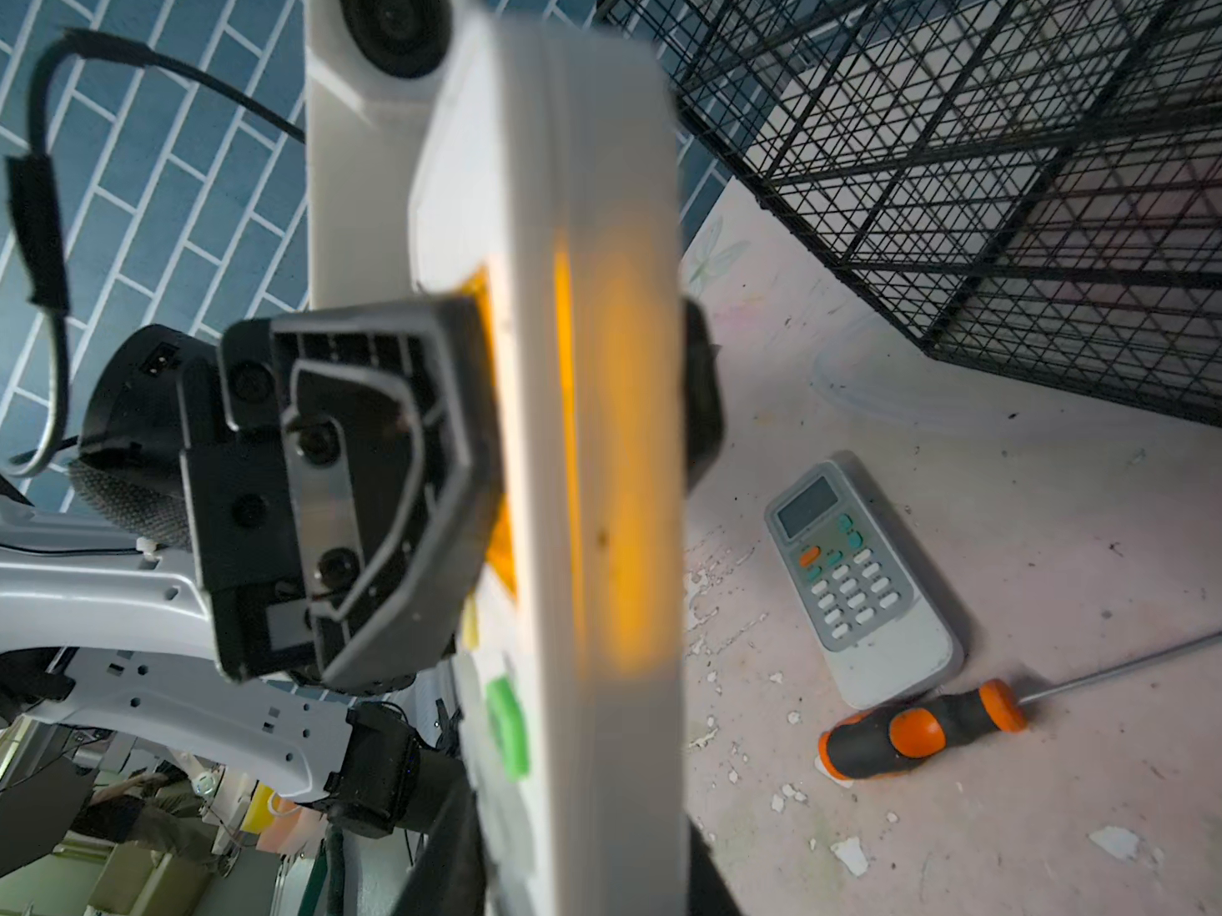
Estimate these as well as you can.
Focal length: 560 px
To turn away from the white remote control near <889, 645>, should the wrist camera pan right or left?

Left

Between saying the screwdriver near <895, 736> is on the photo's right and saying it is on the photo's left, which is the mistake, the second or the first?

The second

